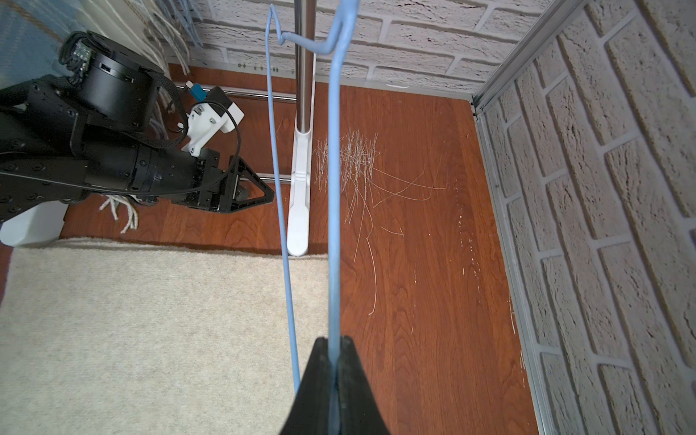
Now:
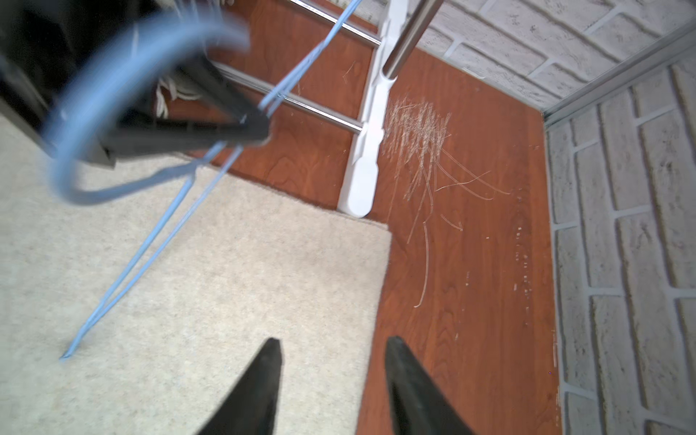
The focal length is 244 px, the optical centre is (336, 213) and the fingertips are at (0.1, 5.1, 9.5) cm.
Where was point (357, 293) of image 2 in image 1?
[310, 318]
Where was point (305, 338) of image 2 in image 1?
[273, 366]
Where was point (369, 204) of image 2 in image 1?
[305, 242]
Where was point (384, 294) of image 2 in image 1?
[340, 310]
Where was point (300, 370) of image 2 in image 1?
[273, 392]
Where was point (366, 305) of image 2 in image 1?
[319, 326]
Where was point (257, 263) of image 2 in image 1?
[224, 316]
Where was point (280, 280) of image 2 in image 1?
[245, 324]
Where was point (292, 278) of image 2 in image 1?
[255, 320]
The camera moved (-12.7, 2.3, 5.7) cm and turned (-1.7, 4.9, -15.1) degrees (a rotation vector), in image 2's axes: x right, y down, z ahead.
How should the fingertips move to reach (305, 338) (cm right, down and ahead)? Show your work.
Match in image 1: (273, 366)
Lens distortion: small
Corrected for the turn = (273, 366) rotated by (1.7, -4.9, 15.1) degrees = (214, 336)
Parallax in x = 214 - 305 = -91 px
Pixels from centre = 214 - 336 = -122 px
Depth = (focal length * move right - pixels from centre * move ahead) / parallax = (244 * (-12.7) - (-122) * 5.7) / (-91) = (-3098.8 - (-695.4)) / (-91) = -2403.4 / (-91) = 26.4 cm
Right of the camera ≈ -3.3 cm
Down from the camera ≈ 12.6 cm
From the fingertips = (right, down, depth) - fingertips = (-3.3, 12.6, 26.4) - (0.1, 5.1, 9.5) = (-3.4, 7.5, 16.9) cm
Between the fingers? no
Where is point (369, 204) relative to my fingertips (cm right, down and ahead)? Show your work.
Match in image 1: (305, 242)
Lens distortion: small
Corrected for the turn = (305, 242) rotated by (1.7, -4.9, 15.1) degrees = (278, 223)
Parallax in x = 278 - 369 = -91 px
Pixels from centre = 278 - 336 = -58 px
Depth = (focal length * move right - pixels from centre * move ahead) / parallax = (244 * (-12.7) - (-58) * 5.7) / (-91) = (-3098.8 - (-330.6)) / (-91) = -2768.2 / (-91) = 30.4 cm
Right of the camera = (x - centre x) * depth / focal length = (369 - 336) * 30.4 / 244 = 4.1 cm
Down from the camera = (y - centre y) * depth / focal length = (204 - 213) * 30.4 / 244 = -1.1 cm
From the fingertips = (right, down, depth) - fingertips = (4.1, -1.1, 30.4) - (0.1, 5.1, 9.5) = (4.0, -6.2, 20.9) cm
Between the fingers? no
